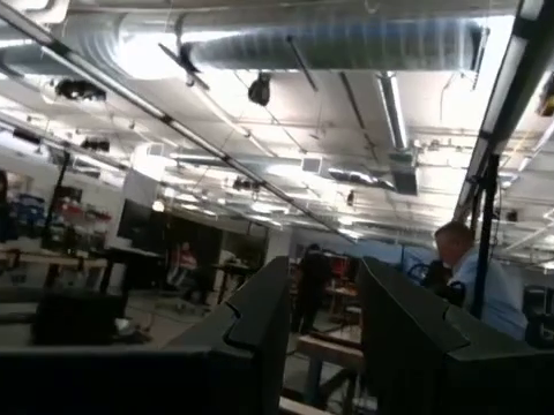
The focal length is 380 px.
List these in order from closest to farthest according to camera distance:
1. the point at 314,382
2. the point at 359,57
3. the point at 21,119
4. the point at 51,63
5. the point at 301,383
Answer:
the point at 314,382 → the point at 301,383 → the point at 359,57 → the point at 51,63 → the point at 21,119

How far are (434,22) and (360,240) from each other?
3.716 metres

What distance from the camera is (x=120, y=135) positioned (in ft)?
18.065

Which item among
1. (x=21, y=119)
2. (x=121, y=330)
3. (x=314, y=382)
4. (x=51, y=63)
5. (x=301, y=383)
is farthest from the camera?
(x=21, y=119)

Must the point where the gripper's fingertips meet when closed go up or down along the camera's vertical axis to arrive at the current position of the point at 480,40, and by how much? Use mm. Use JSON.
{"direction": "up", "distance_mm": 1010}

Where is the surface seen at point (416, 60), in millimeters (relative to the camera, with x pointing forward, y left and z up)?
(2416, -918, 971)

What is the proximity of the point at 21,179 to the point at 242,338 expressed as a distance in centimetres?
540.4

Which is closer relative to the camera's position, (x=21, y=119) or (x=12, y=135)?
(x=12, y=135)

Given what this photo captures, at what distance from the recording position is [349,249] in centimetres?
548.0

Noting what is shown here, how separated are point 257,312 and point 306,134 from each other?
15.688ft

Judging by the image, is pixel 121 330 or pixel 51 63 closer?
pixel 51 63

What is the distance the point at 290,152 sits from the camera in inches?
210.02

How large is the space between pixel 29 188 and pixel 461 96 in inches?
190.33

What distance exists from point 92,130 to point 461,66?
15.823ft

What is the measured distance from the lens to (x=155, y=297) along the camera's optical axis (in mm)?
5414

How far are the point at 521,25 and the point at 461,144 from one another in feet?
8.105

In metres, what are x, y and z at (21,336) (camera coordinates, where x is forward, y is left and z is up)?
(3.450, 2.298, -1.160)

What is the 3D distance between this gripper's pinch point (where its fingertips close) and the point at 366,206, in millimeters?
5559

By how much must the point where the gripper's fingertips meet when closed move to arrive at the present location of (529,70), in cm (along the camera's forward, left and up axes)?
(175.8, -129.7, 73.3)

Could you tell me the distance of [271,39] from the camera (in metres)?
2.633

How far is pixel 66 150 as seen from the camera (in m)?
5.045

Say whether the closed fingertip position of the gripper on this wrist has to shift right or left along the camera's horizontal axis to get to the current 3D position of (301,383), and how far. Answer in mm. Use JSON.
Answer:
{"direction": "right", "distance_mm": 137}

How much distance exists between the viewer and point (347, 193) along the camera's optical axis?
5.564 m

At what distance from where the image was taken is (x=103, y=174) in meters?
5.240

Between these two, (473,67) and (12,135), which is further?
(12,135)

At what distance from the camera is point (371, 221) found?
5.480m

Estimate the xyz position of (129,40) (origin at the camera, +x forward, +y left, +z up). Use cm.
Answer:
(305.7, 117.7, 133.9)
